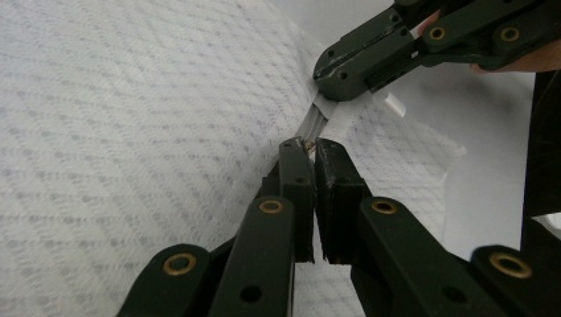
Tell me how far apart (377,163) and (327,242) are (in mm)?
75

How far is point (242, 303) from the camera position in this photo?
0.151 feet

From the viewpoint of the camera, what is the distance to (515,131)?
0.700ft

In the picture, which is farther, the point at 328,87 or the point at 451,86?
the point at 451,86

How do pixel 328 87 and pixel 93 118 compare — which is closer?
pixel 93 118

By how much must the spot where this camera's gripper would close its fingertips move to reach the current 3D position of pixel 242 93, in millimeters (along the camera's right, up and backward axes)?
(-26, 29, -9)

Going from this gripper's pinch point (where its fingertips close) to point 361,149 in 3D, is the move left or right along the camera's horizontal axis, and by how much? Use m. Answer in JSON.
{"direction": "right", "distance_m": 0.029}

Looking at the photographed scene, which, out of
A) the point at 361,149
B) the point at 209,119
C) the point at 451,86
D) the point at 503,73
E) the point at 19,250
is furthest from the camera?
the point at 503,73

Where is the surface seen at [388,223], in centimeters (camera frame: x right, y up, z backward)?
(2.4, -1.4, -6.3)

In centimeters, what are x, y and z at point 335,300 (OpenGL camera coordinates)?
(2.2, -5.7, -11.4)

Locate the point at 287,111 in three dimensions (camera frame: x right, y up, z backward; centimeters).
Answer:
(0.3, 2.1, -12.7)

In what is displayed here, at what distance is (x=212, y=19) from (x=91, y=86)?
0.186 feet

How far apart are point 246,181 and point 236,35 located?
66 mm

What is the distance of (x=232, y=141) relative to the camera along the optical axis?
0.11m

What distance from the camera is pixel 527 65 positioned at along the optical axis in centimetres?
12.5

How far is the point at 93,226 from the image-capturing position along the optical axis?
86 millimetres

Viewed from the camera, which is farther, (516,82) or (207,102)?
(516,82)

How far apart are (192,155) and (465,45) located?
0.11 metres

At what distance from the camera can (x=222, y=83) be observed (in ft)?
0.39

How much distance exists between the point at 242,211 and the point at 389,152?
3.28 inches

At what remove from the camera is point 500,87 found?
0.22 m

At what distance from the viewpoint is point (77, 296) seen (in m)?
0.08

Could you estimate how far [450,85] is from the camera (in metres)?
0.19

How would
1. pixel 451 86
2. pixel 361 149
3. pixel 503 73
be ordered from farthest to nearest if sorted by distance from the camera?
pixel 503 73
pixel 451 86
pixel 361 149

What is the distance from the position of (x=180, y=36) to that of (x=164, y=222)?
0.07 metres

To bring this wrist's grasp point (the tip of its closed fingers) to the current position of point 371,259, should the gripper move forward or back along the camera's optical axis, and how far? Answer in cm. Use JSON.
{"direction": "back", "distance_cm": 4.2}

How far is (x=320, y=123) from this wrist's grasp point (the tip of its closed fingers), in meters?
0.03
